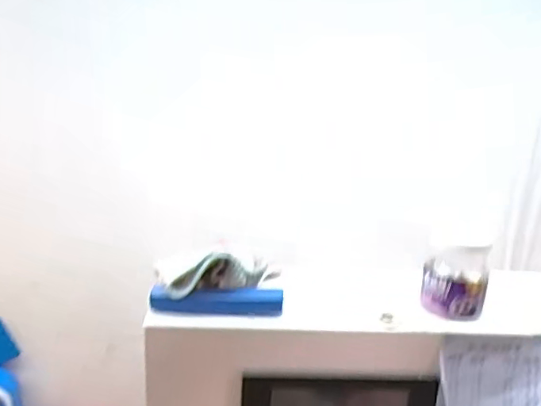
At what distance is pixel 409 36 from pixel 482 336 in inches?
22.60

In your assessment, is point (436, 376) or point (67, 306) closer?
point (436, 376)

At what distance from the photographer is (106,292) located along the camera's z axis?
2.363ft

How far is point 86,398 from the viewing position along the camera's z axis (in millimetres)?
712

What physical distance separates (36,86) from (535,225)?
67.0 centimetres

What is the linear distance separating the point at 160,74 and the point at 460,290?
0.56 meters

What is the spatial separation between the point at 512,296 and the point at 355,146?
0.43 metres

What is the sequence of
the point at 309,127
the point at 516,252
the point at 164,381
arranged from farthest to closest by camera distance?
the point at 309,127 → the point at 516,252 → the point at 164,381

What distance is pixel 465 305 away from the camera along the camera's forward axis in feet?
1.15

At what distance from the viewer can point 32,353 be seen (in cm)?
64.7

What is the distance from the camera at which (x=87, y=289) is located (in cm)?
70.1

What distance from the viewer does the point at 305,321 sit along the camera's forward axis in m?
0.35

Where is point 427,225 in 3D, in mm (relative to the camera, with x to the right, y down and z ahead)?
(244, 35, 780)

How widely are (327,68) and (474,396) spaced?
1.906 ft

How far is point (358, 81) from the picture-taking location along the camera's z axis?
0.80 metres

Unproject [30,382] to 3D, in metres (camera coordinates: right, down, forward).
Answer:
(-0.309, 0.232, 0.649)

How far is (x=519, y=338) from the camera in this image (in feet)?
1.15

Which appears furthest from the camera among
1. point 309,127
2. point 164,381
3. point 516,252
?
point 309,127

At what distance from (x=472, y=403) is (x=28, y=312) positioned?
1.764ft

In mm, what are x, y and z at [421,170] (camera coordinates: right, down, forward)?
(232, -49, 773)

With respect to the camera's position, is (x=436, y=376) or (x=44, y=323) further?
(x=44, y=323)

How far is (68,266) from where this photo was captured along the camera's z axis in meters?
0.68

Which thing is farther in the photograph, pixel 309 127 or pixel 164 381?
pixel 309 127
